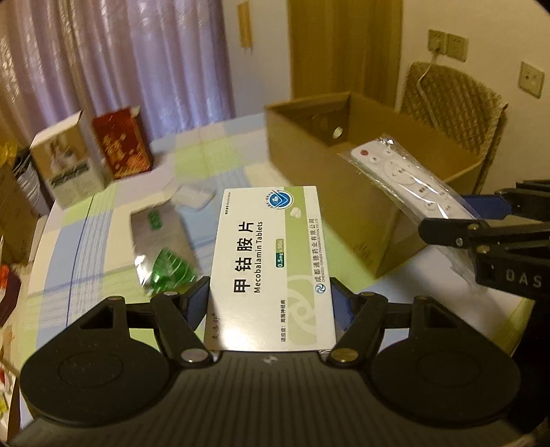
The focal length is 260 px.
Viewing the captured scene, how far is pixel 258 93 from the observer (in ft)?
3.448

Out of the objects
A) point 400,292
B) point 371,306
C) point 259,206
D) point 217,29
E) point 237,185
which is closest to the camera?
point 371,306

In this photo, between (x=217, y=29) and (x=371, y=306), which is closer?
(x=371, y=306)

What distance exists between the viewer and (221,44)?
121.8 centimetres

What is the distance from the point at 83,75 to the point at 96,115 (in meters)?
0.267

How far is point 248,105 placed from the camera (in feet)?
4.077

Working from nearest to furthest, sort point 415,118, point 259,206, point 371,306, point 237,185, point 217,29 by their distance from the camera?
point 371,306 → point 259,206 → point 237,185 → point 415,118 → point 217,29

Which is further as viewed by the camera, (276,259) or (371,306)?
(276,259)

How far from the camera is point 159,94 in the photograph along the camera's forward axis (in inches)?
50.74

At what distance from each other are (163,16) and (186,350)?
1.588 metres

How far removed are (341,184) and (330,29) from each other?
675 millimetres

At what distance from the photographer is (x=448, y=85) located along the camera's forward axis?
62.4cm

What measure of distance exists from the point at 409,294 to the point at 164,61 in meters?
1.548

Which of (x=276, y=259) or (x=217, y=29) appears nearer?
(x=276, y=259)

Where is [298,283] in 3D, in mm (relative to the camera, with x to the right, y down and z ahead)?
(15, 35, 140)

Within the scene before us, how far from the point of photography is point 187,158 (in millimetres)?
585

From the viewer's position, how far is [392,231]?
10.06 inches

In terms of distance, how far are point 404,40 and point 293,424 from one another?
3.804ft

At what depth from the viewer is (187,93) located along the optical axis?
135.3cm

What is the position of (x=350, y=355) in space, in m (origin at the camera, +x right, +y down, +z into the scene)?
(0.021, 0.036, 0.060)

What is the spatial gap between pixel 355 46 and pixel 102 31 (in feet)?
4.227

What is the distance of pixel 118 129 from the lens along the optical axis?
460 mm

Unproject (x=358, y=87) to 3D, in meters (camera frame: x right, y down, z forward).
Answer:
(0.328, -0.501, 0.839)
